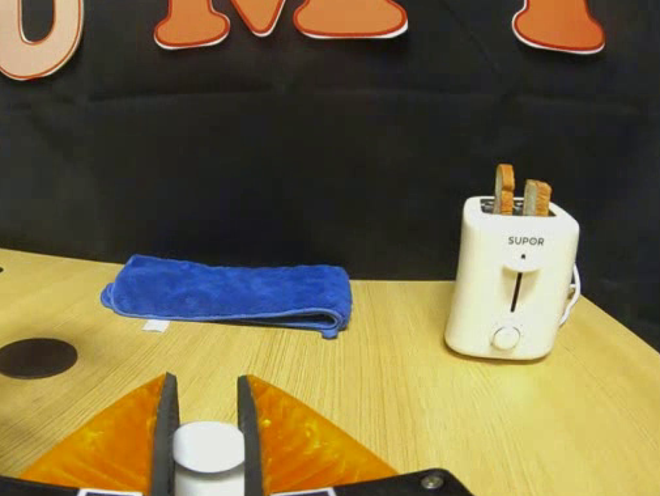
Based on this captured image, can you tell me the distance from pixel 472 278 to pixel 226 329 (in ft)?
0.904

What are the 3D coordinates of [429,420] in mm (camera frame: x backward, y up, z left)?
(-307, -156, -90)

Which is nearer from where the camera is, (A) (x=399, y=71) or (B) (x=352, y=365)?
(B) (x=352, y=365)

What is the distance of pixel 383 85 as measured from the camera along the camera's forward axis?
0.489 meters

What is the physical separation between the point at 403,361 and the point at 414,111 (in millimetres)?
333

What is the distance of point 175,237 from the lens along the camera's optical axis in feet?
2.013

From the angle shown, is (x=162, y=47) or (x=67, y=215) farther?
(x=67, y=215)

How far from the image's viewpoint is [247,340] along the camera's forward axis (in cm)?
44.0

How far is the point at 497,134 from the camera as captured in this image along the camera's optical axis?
1.645ft

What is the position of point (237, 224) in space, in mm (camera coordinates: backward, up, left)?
(-595, 39, 134)

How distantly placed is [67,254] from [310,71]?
22.04 inches

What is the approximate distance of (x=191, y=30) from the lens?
0.469 metres

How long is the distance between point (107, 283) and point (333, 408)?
42.5cm

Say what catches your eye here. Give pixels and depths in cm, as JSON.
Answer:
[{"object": "lid knob", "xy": [208, 488], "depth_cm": 9.2}]

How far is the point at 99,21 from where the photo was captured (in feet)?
1.539

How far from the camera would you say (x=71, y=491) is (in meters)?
0.063

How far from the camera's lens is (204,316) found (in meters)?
0.483

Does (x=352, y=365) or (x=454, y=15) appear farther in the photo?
(x=454, y=15)
